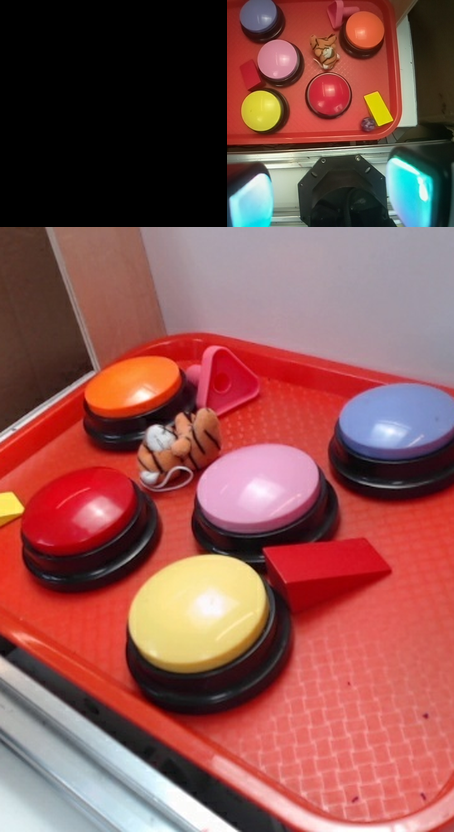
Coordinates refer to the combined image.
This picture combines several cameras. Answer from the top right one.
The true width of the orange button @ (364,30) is 7.1 cm.
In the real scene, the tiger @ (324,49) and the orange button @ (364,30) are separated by 7.9 cm, point to point.
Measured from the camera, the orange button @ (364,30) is 27.3 cm away.
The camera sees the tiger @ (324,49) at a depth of 27.5 cm.
